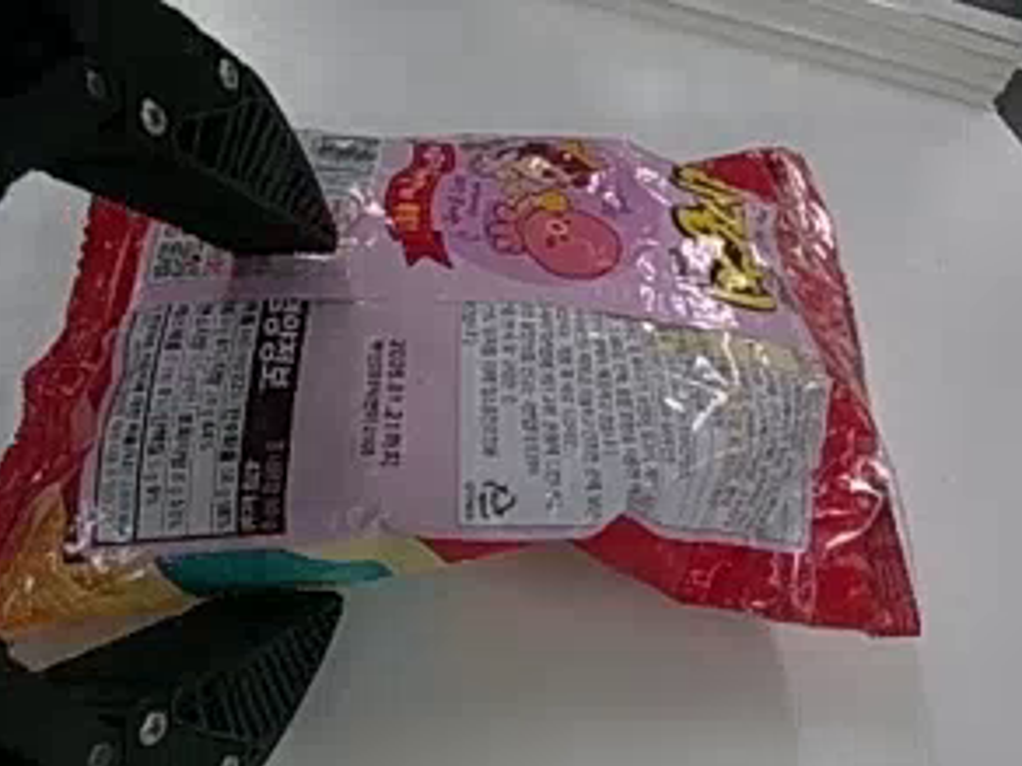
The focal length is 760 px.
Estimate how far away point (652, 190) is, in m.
0.225
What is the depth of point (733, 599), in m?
0.195
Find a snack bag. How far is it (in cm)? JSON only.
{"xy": [554, 365], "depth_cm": 17.7}
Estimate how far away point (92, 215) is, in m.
0.190
